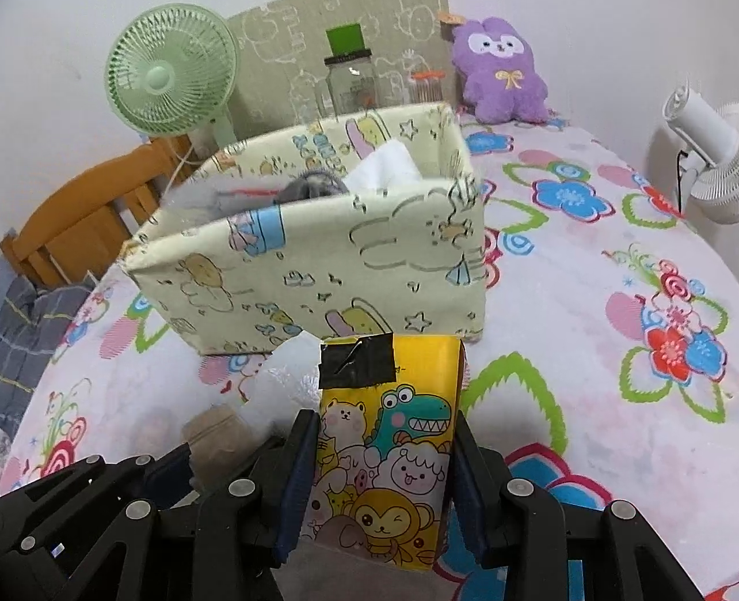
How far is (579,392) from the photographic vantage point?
156 millimetres

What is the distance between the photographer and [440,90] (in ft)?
1.673

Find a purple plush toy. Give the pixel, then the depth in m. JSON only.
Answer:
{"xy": [501, 74], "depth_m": 0.431}

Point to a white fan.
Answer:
[726,158]

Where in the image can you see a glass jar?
(351, 83)

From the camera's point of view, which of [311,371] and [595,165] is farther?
[595,165]

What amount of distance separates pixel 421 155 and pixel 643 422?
9.32 inches

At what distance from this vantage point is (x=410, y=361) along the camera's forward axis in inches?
4.26

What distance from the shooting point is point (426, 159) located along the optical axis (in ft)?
0.855

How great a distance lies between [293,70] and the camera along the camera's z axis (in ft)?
1.829

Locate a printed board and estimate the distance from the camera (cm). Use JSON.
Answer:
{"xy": [297, 34], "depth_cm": 50.7}

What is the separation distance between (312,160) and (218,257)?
0.148 metres

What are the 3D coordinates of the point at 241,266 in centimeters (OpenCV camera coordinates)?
(-6.1, -1.7, 16.2)

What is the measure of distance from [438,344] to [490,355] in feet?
0.304

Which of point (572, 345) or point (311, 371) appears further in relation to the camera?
point (572, 345)

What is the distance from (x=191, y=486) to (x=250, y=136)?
697 millimetres

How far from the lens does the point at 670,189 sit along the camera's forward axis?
2.034 ft

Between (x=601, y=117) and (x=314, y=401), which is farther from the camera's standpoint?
(x=601, y=117)

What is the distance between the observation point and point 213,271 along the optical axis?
16.5 cm

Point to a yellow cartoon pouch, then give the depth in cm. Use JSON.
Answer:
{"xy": [389, 443], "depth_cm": 9.9}

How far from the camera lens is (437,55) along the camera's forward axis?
1.728 feet

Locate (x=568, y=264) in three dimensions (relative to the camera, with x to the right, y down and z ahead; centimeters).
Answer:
(14.1, -2.8, 22.3)
